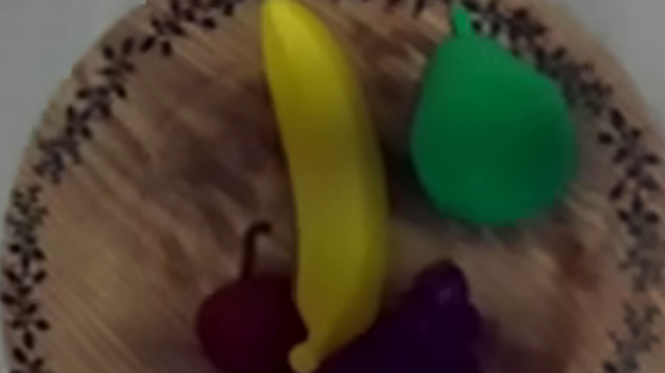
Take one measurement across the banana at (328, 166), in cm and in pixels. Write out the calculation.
Physical size ≈ 12.7 cm
Edges: (315, 18), (344, 343)
Size in the image = √((344 − 315)² + (343 − 18)²) = 326 px
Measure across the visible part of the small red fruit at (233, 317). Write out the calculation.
Physical size ≈ 3.9 cm
Edges: (198, 332), (290, 295)
Size in the image = √((290 − 198)² + (332 − 295)²) = 99 px
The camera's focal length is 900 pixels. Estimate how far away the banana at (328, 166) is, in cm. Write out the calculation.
Distance from the camera = focal length × physical size / size in the image = 900 × 12.7 / 326 = 35.1 cm
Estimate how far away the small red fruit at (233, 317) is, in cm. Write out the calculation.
Distance from the camera = focal length × physical size / size in the image = 900 × 3.9 / 99 = 35.5 cm
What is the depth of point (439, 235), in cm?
37.6
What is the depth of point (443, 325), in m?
0.34
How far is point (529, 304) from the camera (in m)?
0.37
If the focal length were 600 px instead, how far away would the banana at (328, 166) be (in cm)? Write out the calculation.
Distance from the camera = focal length × physical size / size in the image = 600 × 12.7 / 326 = 23.4 cm
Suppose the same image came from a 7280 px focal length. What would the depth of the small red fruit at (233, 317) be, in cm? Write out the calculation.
Distance from the camera = focal length × physical size / size in the image = 7280 × 3.9 / 99 = 286.8 cm
